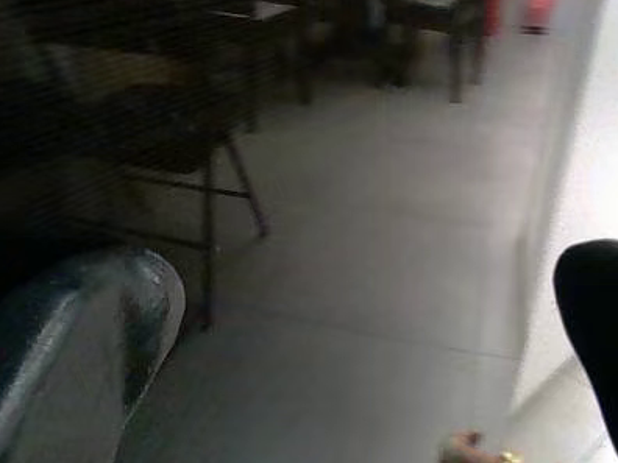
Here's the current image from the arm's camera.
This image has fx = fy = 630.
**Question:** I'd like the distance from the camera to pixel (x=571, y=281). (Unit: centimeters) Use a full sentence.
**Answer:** The estimated depth of pixel (x=571, y=281) from the camera is 9.8 centimeters.

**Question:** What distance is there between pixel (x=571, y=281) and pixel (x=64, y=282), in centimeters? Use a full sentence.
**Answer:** The 3D distance between pixel (x=571, y=281) and pixel (x=64, y=282) comes to 7.5 centimeters.

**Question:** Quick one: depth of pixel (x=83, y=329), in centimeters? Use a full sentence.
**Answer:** From where the picture was taken, pixel (x=83, y=329) is about 7.3 centimeters away.

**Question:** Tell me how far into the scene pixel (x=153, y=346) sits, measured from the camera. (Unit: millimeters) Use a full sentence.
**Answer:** Pixel (x=153, y=346) sits 93 millimeters from the camera.

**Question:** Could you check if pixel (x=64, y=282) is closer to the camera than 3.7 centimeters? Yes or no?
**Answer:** no

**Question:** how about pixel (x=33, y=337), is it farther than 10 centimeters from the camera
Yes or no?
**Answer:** no

